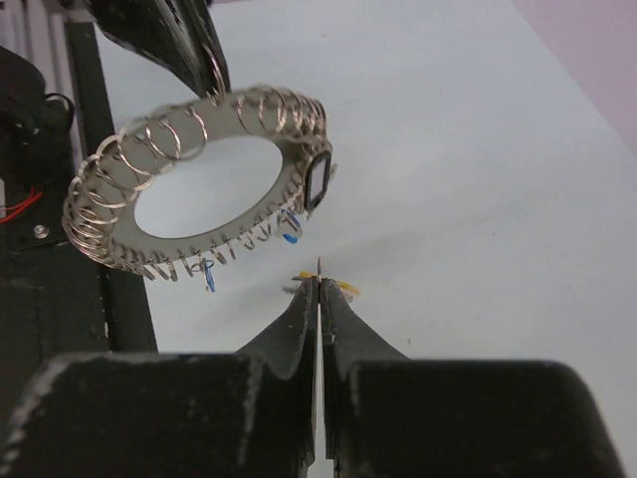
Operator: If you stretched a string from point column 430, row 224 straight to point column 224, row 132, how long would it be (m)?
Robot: 0.364 meters
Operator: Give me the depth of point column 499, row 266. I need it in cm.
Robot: 46.8 centimeters
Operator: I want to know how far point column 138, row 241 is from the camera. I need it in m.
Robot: 0.195 meters
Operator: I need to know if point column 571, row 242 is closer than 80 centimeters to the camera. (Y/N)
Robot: Y
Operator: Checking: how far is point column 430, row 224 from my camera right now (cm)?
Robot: 48.1 centimeters
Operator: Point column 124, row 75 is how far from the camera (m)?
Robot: 0.527 meters
